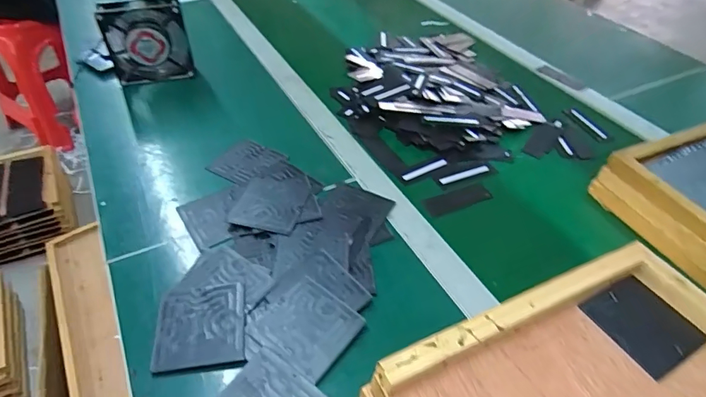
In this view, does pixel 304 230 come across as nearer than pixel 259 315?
No

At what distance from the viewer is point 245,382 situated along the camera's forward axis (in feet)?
1.238

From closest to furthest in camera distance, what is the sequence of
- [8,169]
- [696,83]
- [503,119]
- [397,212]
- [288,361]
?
[288,361] < [397,212] < [503,119] < [696,83] < [8,169]

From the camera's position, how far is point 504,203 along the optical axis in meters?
0.569

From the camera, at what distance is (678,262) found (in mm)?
481

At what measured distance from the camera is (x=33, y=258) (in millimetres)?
1285

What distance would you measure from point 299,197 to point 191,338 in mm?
199

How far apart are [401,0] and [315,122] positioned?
0.602 meters

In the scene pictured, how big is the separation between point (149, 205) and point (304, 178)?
0.190 m

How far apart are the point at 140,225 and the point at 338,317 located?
0.265 meters

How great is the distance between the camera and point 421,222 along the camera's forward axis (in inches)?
21.20

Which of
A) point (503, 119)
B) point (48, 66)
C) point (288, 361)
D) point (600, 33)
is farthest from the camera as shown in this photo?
point (48, 66)

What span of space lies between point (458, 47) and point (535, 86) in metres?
0.167

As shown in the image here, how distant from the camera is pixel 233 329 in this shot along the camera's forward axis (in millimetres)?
410

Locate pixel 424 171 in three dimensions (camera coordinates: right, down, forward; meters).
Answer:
(0.097, -0.037, 0.609)

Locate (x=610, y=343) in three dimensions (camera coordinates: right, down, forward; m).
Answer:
(0.218, 0.123, 0.378)

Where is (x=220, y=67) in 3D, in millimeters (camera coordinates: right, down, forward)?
(-224, -221, 754)

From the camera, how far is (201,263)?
46.8 cm

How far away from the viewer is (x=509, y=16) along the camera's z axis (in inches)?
50.49

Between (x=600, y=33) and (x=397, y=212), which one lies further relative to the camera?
(x=600, y=33)

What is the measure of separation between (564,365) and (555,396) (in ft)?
0.105

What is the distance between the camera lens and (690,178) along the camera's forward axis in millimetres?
540

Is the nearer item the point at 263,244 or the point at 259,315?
the point at 259,315
